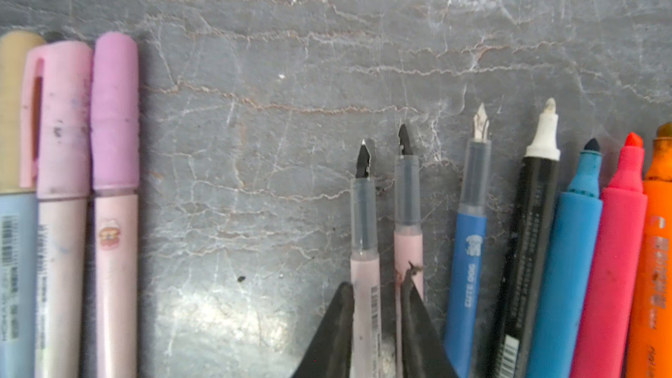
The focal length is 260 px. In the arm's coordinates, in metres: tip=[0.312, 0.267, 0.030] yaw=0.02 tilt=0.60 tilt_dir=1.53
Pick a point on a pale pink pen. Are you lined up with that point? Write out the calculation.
Pale pink pen: at (363, 246)
Spot straight below the gripper: (372, 290)
Gap right in the picture: about -0.004 m
Gap up in the picture: about 0.015 m
Picture right, in the arm's axes = (cos(yaw), sin(yaw)) = (cos(0.02), sin(0.02)) = (1.000, 0.020)
Picture up, in the arm's axes = (-sin(yaw), cos(yaw)) = (-0.020, 1.000)
Move = gap right * picture right + gap up * picture up = -0.004 * (1.000, 0.020) + 0.015 * (-0.020, 1.000) = (-0.004, 0.015) m
New position = tip + move = (0.312, 0.267) + (-0.004, 0.015) = (0.308, 0.282) m
Distance to move = sqrt((-0.004)^2 + 0.015^2) = 0.016 m
Lined up (within 0.02 m)? 0.016 < 0.02, so yes
